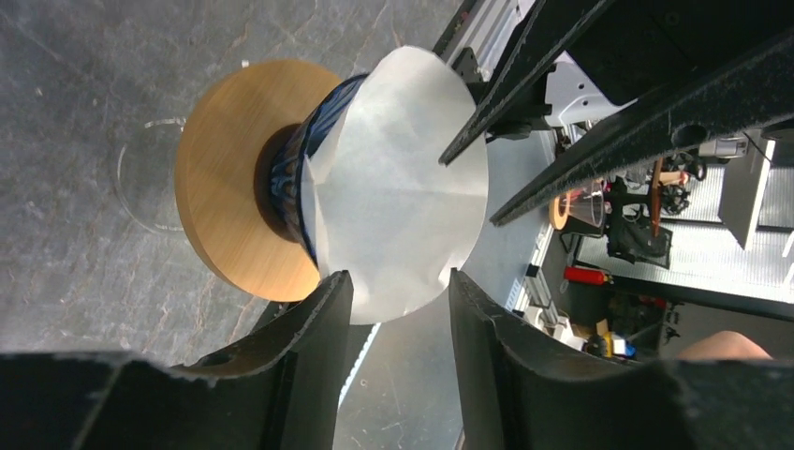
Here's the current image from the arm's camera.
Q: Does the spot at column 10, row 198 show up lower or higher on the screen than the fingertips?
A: Higher.
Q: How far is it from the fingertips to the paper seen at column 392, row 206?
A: 2.7 centimeters.
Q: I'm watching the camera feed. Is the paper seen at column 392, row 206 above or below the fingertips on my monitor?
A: Above.
